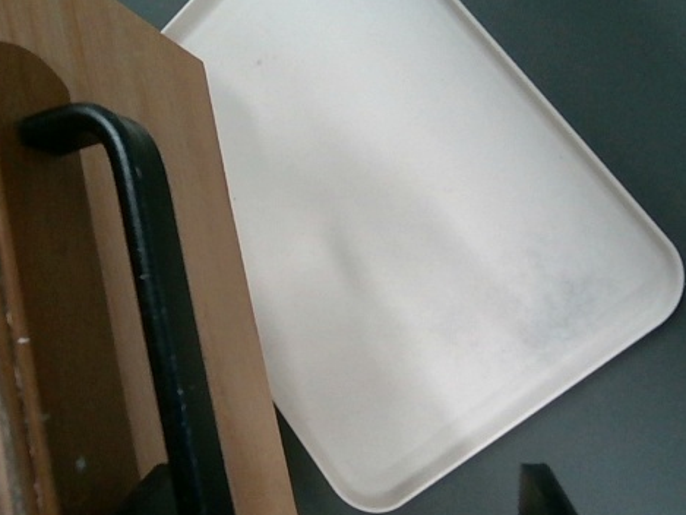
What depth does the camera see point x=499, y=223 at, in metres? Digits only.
0.360
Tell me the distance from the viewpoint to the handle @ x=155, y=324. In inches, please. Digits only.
5.2
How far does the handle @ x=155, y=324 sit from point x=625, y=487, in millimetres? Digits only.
323
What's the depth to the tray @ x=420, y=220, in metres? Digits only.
0.378
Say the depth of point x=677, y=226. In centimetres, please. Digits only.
32.6
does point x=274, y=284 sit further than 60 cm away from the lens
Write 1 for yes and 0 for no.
0
